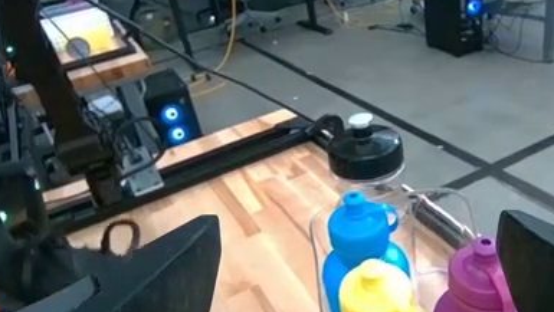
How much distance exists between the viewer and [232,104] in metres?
3.367

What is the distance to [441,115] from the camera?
279.5 centimetres

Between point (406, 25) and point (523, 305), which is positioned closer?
point (523, 305)

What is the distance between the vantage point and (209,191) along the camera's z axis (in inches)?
31.62

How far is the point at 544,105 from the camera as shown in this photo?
264.6cm

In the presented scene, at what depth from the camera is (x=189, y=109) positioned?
2.411 metres

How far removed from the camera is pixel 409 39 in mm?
4118

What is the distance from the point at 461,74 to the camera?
3278 millimetres

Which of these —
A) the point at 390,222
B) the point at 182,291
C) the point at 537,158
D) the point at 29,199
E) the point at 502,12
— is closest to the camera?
the point at 182,291

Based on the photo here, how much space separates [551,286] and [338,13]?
4.919 meters

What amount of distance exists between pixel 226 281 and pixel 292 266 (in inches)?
3.36

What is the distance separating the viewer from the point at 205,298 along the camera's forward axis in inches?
3.90

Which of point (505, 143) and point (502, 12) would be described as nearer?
point (505, 143)

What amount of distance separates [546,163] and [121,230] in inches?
82.76

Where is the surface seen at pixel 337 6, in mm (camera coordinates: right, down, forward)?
(616, -1510, 4737)

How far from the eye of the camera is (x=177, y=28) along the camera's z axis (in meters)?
4.153

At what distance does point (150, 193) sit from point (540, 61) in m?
3.272

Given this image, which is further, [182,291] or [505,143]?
[505,143]

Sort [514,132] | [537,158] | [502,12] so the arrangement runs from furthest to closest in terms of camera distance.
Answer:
[502,12]
[514,132]
[537,158]

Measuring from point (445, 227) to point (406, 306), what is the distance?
34.3 centimetres

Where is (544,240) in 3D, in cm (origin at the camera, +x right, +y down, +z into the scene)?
(5.0, 1.6, 8.4)

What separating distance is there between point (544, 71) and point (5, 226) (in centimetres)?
343.4

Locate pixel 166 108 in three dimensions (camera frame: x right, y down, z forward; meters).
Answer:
(-0.528, -0.228, 2.340)
